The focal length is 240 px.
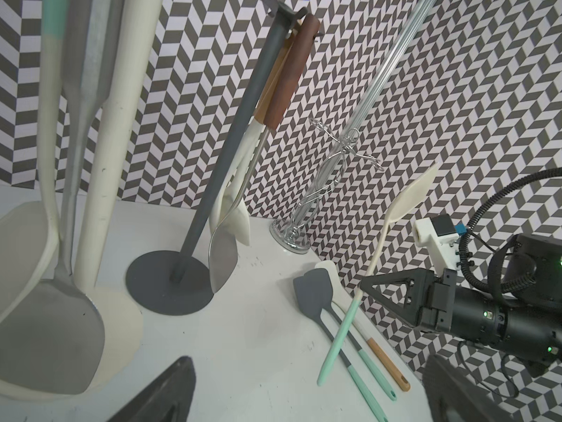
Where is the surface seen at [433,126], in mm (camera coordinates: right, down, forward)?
(426, -221, 644)

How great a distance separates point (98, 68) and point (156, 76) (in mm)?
357

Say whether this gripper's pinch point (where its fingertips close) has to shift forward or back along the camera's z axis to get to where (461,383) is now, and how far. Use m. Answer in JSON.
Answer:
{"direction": "back", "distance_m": 0.028}

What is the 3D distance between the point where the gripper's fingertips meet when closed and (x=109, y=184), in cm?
20.0

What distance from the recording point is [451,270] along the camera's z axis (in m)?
0.256

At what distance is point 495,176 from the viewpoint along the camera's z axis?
537 mm

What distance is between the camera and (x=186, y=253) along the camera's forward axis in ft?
1.300

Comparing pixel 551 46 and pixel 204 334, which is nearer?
pixel 204 334

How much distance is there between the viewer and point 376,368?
485 millimetres

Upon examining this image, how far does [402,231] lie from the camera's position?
673 millimetres

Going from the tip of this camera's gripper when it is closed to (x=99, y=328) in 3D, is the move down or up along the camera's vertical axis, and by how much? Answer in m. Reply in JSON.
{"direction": "down", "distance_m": 0.050}

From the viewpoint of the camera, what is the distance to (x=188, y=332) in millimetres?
363

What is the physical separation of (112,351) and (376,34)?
859mm

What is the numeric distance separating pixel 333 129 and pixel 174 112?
488 millimetres

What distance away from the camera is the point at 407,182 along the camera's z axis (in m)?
0.676

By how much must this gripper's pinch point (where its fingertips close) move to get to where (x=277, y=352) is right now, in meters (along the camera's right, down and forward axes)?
(-0.012, 0.182, 0.320)

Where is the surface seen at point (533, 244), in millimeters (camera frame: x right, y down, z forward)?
(258, 31, 220)

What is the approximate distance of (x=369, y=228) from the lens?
0.742 meters

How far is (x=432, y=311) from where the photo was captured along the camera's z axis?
0.245 m

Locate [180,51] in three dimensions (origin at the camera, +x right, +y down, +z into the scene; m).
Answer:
(-0.174, -0.260, 0.449)

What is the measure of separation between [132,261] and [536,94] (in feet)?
2.925

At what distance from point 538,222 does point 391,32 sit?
0.596 metres

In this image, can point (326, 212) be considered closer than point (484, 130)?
No

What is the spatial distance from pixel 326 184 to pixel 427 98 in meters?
0.383

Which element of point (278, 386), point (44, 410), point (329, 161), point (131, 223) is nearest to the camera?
point (44, 410)

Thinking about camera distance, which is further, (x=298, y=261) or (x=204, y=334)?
(x=298, y=261)

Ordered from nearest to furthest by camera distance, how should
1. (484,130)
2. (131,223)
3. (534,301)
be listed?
1. (534,301)
2. (131,223)
3. (484,130)
